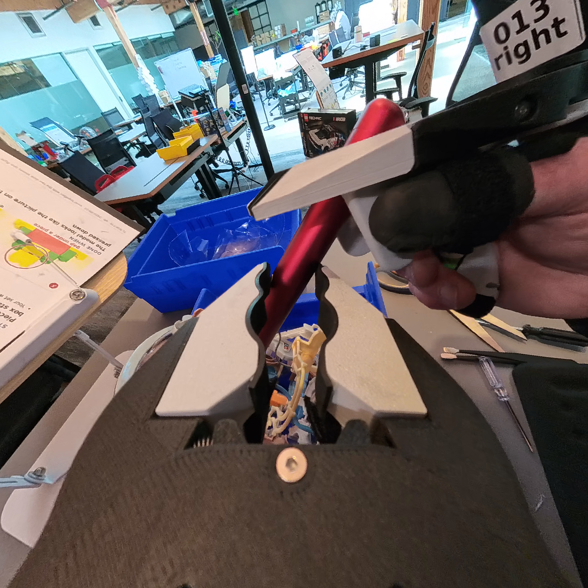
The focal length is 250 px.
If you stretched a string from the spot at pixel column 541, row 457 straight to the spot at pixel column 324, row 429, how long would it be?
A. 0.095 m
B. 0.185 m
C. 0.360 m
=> B.
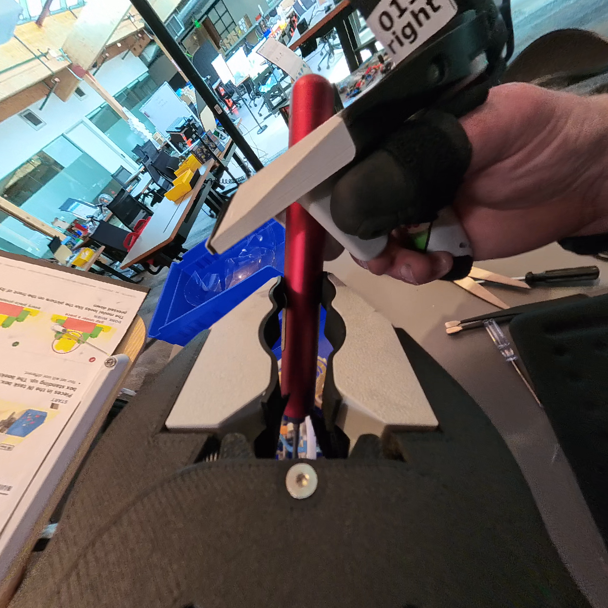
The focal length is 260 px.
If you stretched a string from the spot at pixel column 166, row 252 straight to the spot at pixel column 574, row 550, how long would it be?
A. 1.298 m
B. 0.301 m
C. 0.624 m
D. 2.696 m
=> D.
